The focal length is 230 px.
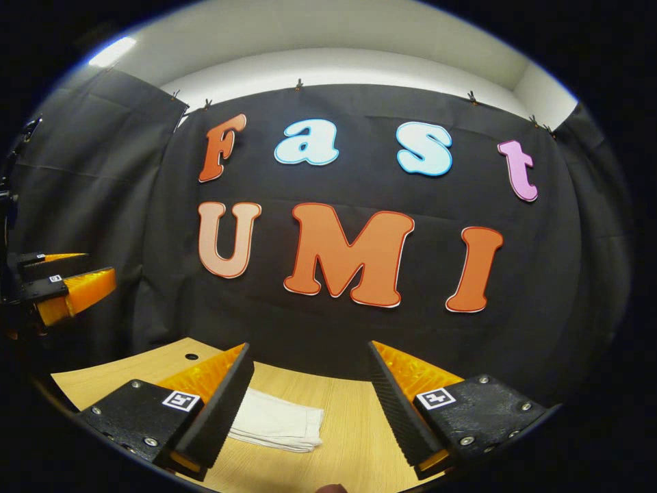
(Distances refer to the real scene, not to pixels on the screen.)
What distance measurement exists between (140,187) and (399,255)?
1040mm

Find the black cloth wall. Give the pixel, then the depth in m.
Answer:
(346, 329), 0.645 m

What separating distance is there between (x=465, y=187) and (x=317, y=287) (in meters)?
0.600

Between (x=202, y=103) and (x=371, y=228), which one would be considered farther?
(x=202, y=103)

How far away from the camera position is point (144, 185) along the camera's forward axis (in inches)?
25.54

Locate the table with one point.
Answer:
[346,445]

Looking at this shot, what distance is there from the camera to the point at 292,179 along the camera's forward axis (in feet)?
2.228

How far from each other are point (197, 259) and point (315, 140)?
2.288 feet

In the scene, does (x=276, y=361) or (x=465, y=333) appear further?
(x=276, y=361)

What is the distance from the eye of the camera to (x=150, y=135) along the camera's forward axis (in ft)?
1.986

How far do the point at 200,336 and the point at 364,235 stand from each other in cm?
84.5

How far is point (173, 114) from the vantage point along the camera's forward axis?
2.224 feet

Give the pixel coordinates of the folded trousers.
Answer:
(278, 428)

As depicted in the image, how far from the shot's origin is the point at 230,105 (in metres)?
0.745

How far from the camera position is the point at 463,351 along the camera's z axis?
572 mm

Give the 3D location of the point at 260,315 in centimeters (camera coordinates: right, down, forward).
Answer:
(-23.5, 27.7, 70.4)

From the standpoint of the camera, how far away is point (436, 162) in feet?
1.960

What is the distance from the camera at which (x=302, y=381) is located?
643 mm

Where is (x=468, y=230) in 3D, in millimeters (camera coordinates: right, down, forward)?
(437, -59, 578)
